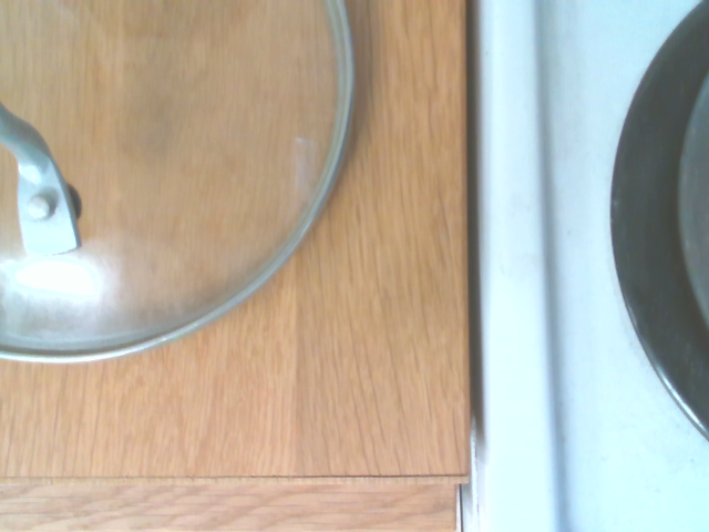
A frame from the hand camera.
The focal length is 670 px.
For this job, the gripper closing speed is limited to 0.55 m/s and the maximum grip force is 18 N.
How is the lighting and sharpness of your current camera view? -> Bright and slightly soft, with some glare
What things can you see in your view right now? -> I can see a clear glass lid with a metal handle, a wooden countertop, and a white surface with a dark round object on it.
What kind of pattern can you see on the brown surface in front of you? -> It has a wood grain pattern of fine, darker streaks.
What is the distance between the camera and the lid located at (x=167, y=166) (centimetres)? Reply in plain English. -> Seen from the camera, the lid located at (x=167, y=166) lies at a depth of 20.0 centimeters.
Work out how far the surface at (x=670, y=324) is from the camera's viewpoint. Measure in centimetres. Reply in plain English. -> The z-distance from the camera to the surface at (x=670, y=324) is 19.5 centimeters.
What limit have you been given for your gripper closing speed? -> 0.55 m/s
